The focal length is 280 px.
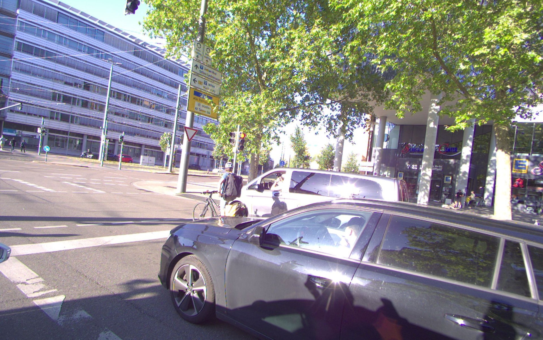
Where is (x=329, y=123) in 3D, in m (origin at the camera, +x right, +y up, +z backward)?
(3.82, 3.51, -18.97)

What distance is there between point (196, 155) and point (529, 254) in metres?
81.7

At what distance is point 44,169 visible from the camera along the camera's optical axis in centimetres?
1771

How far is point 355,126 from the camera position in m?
22.6

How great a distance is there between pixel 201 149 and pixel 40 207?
7357 centimetres

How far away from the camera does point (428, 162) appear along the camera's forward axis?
2280 centimetres

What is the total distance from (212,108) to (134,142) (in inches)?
2140

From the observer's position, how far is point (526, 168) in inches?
1215

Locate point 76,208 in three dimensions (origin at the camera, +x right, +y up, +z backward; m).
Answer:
(-5.33, -0.81, -7.59)

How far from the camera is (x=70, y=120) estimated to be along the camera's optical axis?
51930 mm

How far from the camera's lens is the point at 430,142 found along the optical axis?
22.8m

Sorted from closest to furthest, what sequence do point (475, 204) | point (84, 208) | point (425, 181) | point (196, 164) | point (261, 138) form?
point (84, 208) < point (261, 138) < point (425, 181) < point (475, 204) < point (196, 164)

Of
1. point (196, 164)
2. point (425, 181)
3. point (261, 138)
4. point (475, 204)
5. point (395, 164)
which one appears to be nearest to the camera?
point (261, 138)

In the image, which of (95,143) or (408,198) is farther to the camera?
(95,143)

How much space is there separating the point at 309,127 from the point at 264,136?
16.5 feet

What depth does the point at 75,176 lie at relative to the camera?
649 inches

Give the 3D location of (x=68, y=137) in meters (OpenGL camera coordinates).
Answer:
(-38.82, 7.36, -52.96)

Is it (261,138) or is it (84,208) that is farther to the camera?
(261,138)

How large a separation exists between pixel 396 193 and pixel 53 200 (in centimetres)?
948

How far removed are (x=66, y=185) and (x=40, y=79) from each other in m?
50.3

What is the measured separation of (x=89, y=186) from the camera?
12.8 metres

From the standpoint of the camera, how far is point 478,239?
1.82m

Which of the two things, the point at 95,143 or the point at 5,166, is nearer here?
the point at 5,166
